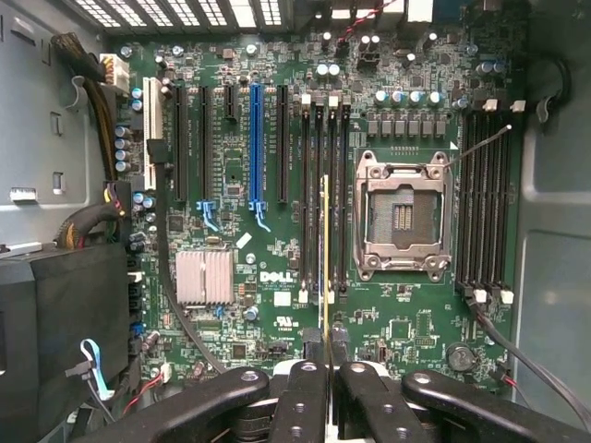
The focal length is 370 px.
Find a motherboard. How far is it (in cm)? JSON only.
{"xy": [320, 198], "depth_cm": 28.8}
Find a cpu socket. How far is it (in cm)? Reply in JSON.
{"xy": [403, 198], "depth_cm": 28.5}
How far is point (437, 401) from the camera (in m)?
0.094
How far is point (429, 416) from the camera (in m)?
0.097
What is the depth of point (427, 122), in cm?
27.9
